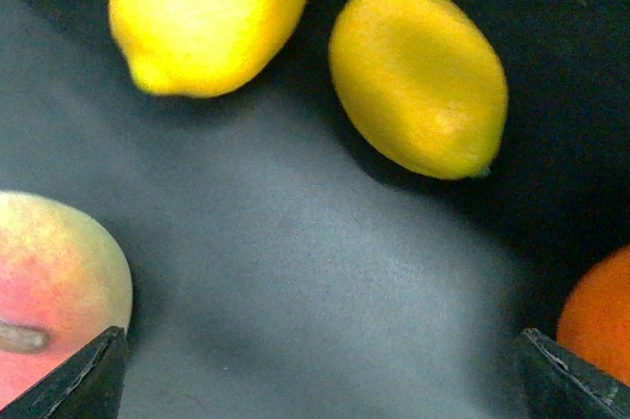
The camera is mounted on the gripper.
Tapping the lemon located at (419, 79) on its right side as the camera sees it: will that move the lemon located at (419, 79) away from the peach located at (12, 278)?
A: no
B: yes
-> A
Poking the orange located at (610, 316) so it moves away from the image's vertical centre line: left or right side?
A: left
B: right
-> A
If the peach located at (12, 278) were pushed toward the right edge of the photo, would it get horizontally farther from the orange located at (610, 316)?
A: yes
B: no
-> B
I want to add a text label beside the lemon located at (419, 79) on its side facing the gripper. Should it go to the right or left of the lemon located at (419, 79)?
A: right
B: left
-> B
